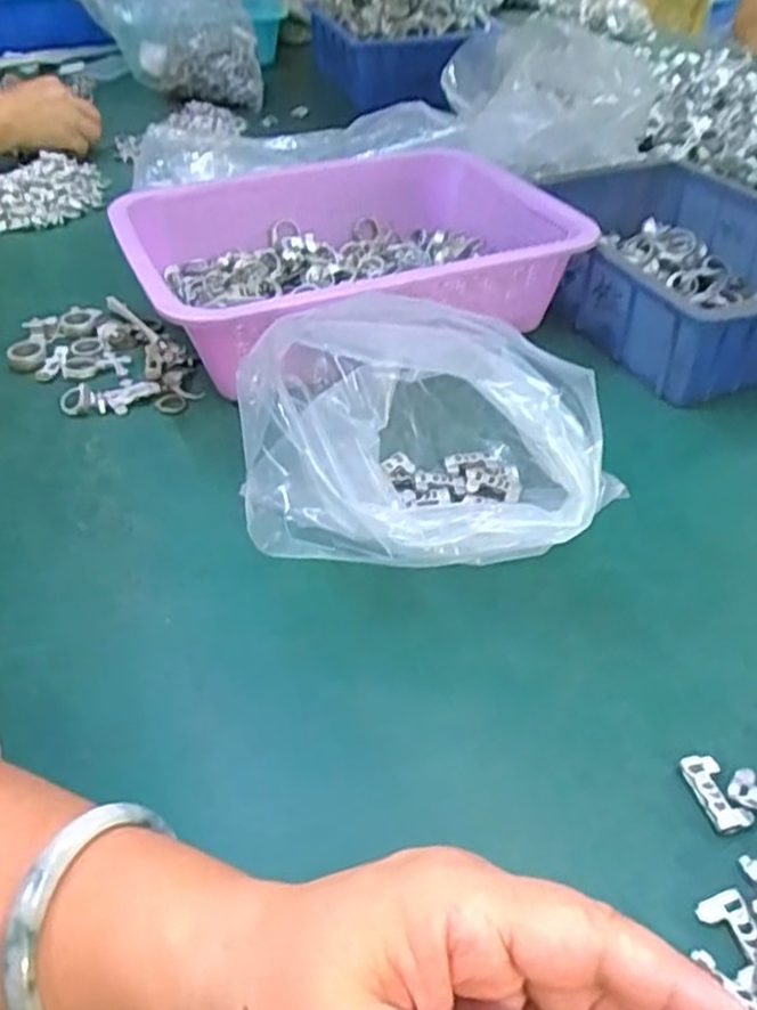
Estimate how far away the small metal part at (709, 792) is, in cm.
30.6
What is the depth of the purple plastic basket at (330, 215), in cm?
58.2
